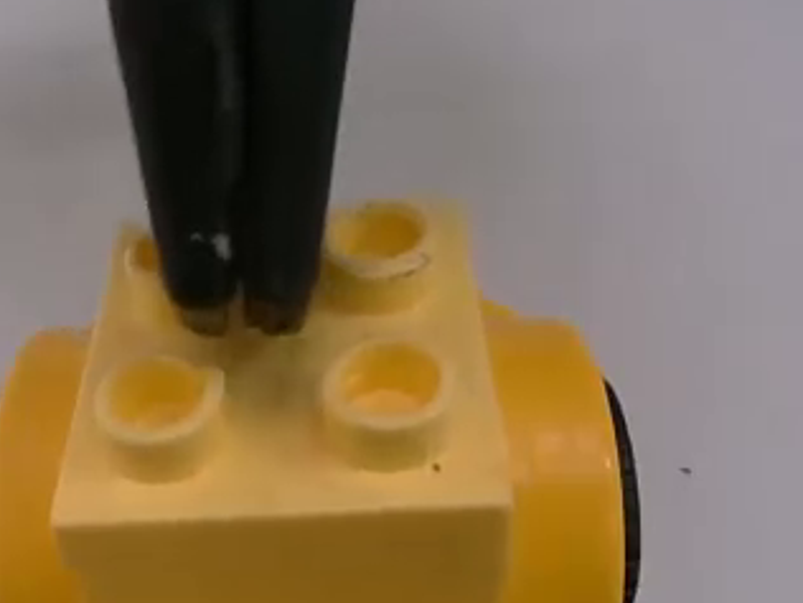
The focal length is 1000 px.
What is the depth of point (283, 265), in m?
0.069
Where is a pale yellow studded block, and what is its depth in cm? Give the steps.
Location: (293, 568)
Opposite edges: (70, 431), (507, 435)
Size in the image = √((507 - 70)² + (435 - 431)²) = 437 px
Physical size ≈ 3.3 cm
Distance = focal length · physical size / size in the image = 1000 · 3.3 / 437 = 7.6 cm
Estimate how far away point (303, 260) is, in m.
0.070
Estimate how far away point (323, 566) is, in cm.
7.2
